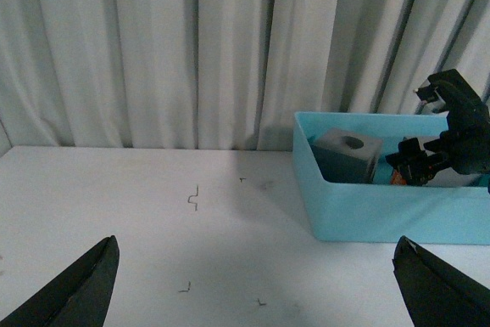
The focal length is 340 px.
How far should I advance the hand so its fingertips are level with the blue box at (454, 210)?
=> about 26.8 cm
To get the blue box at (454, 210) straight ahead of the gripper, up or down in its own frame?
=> down
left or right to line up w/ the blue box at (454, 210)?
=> right
